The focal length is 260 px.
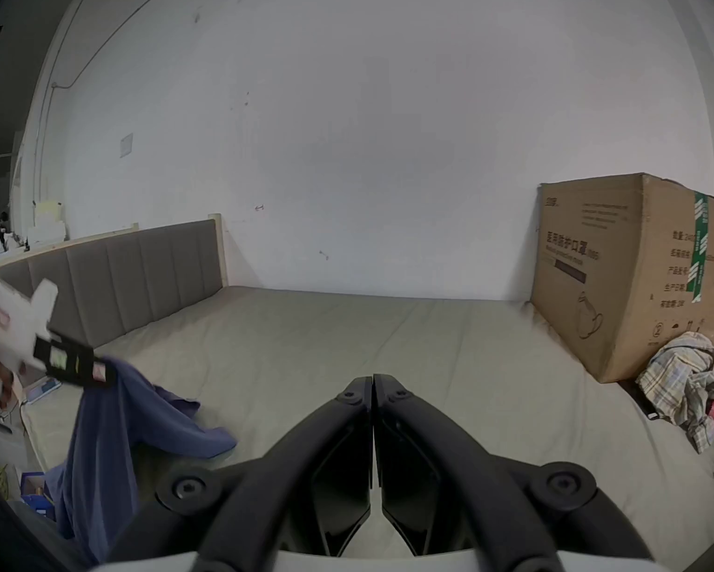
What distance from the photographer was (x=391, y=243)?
108.0 centimetres

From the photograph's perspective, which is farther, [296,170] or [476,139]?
[296,170]

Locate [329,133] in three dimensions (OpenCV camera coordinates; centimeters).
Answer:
(-12.8, -64.5, 100.4)

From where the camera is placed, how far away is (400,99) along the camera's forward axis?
0.89 metres

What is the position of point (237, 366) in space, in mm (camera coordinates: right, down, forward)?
(-311, 212, 631)

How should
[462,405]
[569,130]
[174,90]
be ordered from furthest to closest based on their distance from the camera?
[174,90]
[569,130]
[462,405]

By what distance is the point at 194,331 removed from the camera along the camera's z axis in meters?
0.81

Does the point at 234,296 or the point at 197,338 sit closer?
the point at 197,338

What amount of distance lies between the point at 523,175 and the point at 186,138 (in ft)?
5.81

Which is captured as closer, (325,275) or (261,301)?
(261,301)

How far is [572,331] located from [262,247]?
1322 mm

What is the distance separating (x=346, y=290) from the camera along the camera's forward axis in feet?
3.93

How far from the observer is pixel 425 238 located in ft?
3.40

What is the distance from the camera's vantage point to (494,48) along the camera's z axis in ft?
2.28

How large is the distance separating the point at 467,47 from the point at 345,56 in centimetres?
53.5

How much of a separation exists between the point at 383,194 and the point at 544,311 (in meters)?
0.79

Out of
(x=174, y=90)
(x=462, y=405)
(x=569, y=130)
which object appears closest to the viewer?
(x=462, y=405)

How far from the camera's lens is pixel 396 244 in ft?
3.53

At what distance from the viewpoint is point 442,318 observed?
0.88m

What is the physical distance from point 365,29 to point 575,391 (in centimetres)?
151.6

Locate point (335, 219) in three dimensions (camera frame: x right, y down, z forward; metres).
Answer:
(-0.093, -0.285, 1.110)

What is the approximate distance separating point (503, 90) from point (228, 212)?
141.3 cm

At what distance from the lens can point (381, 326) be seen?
2.773 feet
